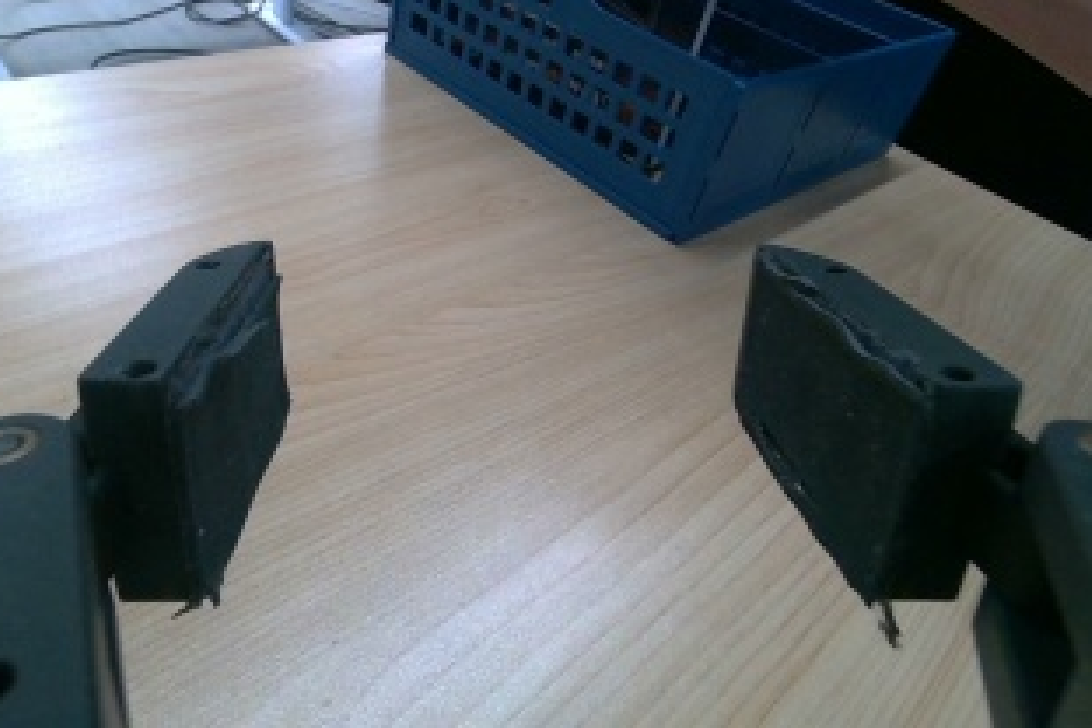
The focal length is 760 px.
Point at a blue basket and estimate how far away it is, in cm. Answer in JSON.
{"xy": [691, 134], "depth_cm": 36.5}
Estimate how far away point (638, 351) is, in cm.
31.9
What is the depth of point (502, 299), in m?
0.331
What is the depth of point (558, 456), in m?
0.268
